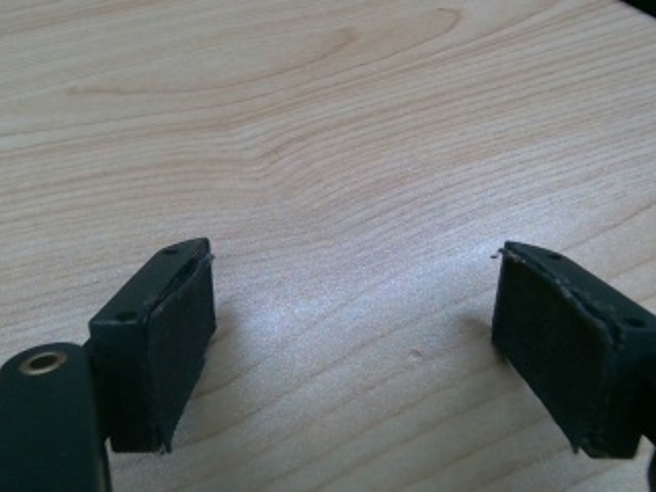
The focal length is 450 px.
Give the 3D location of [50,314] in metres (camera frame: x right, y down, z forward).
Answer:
(-0.067, 0.017, 0.105)

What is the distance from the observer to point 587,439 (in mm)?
67

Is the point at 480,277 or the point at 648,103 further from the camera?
the point at 648,103

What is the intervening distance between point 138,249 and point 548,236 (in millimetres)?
108

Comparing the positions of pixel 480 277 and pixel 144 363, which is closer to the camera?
pixel 144 363

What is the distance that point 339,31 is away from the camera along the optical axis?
16.1 cm

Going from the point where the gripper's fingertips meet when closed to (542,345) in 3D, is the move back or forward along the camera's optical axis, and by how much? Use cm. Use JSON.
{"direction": "back", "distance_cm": 3.6}

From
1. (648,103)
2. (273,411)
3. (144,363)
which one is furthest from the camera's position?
(648,103)

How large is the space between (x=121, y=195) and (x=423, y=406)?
0.096 metres

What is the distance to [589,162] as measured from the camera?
133 mm

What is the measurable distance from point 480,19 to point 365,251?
0.110 m

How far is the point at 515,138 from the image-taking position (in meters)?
0.137

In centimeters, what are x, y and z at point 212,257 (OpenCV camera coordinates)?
(-2.3, 0.2, 8.8)

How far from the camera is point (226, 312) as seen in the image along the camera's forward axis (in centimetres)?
10.7

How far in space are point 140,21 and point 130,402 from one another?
14.9 centimetres

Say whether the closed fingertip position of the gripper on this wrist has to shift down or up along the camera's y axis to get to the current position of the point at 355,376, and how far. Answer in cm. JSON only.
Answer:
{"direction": "down", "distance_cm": 2.2}

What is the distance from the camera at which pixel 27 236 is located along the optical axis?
0.377 feet

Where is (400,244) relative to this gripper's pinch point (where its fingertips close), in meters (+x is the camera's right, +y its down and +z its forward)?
(0.014, -0.008, 0.004)

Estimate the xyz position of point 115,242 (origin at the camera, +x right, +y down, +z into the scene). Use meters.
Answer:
(-0.056, -0.001, 0.115)

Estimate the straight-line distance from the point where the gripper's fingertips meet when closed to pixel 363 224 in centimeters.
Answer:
1.5

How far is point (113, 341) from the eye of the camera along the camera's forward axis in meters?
0.062

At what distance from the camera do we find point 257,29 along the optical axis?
0.525 feet

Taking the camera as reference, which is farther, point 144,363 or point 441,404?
point 441,404

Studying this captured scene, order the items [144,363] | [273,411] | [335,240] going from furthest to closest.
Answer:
[335,240]
[273,411]
[144,363]

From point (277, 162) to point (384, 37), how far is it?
0.068 m

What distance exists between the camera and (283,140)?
0.441 feet

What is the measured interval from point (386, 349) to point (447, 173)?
5.6 centimetres
